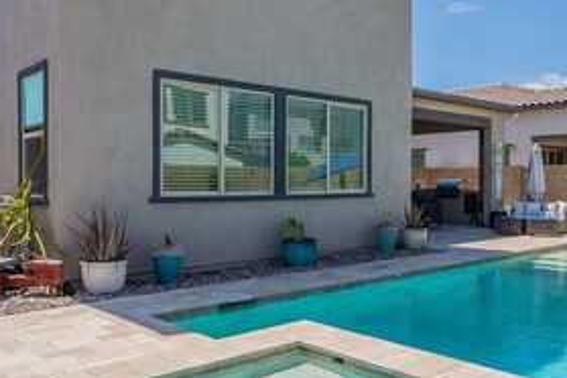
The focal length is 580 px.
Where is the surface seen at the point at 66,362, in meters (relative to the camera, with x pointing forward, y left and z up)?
(5.08, 1.81, -1.47)

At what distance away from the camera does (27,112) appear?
9.49 metres

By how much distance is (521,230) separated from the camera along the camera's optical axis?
15472 millimetres

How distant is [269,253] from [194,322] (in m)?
3.39

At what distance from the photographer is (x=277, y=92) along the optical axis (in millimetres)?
10273

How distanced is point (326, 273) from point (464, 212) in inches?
407

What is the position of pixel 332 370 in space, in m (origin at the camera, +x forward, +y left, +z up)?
(5.04, -0.44, -1.60)

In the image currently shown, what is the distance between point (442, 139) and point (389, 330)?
19.9 metres

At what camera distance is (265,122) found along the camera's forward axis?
33.5 feet

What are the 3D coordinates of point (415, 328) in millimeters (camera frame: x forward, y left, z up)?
(7259, -1712, -1787)

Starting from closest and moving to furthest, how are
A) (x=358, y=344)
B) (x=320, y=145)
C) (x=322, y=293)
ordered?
(x=358, y=344)
(x=322, y=293)
(x=320, y=145)

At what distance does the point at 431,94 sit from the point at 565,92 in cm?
1313

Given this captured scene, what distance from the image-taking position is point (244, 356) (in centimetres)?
512

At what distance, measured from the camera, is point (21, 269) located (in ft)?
27.1

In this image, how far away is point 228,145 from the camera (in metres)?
9.71

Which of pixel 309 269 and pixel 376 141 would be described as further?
pixel 376 141

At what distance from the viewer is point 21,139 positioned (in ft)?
31.8

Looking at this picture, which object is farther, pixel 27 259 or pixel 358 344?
pixel 27 259

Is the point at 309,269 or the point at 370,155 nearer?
the point at 309,269

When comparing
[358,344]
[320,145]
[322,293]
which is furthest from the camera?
[320,145]

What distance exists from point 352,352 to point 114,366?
200cm

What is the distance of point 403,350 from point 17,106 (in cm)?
760

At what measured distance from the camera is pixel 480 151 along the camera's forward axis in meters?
17.3
